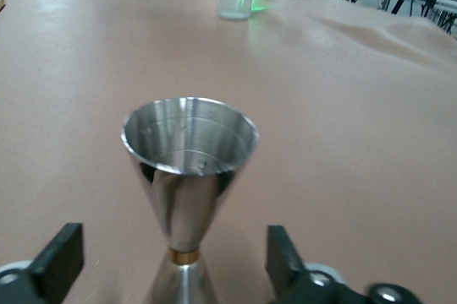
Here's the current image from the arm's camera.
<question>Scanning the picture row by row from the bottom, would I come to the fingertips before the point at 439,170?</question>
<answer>yes</answer>
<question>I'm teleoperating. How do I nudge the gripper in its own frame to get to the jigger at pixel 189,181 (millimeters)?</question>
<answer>right by 8 millimeters, up by 43 millimeters and back by 52 millimeters</answer>
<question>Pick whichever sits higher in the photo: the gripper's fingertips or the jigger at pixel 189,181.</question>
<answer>the jigger at pixel 189,181</answer>
